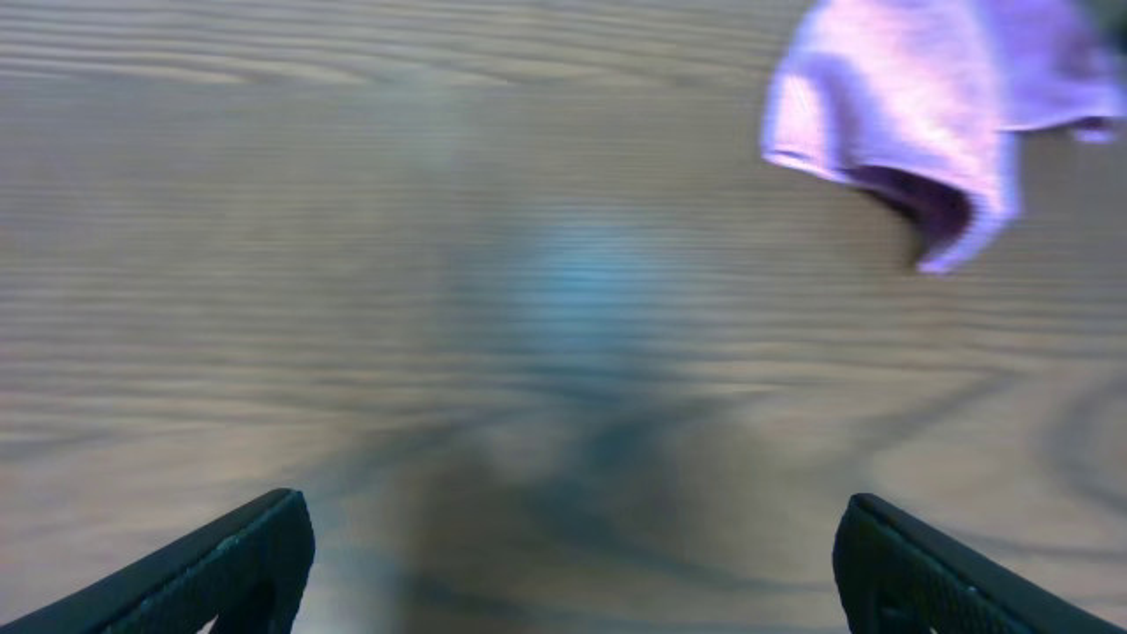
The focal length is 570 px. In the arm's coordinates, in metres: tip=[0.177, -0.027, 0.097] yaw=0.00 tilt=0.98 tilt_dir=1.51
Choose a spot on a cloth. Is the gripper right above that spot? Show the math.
Cloth: at (913, 78)
Going straight down, the gripper lands at: (531, 580)
Offset right in the picture: about 0.189 m
Offset up in the picture: about 0.240 m
Picture right, in the arm's axes = (cos(yaw), sin(yaw)) = (cos(0.00), sin(0.00)) = (1.000, 0.000)
Picture up, in the arm's axes = (-sin(yaw), cos(yaw)) = (0.000, 1.000)
Move = offset right * picture right + offset up * picture up = 0.189 * (1.000, 0.000) + 0.240 * (0.000, 1.000) = (0.189, 0.240) m
Target = tip + move = (0.177, -0.027) + (0.189, 0.240) = (0.366, 0.213) m
Distance to move = sqrt(0.189^2 + 0.240^2) = 0.305 m
Lined up (within 0.02 m)? 0.305 >= 0.02, so no
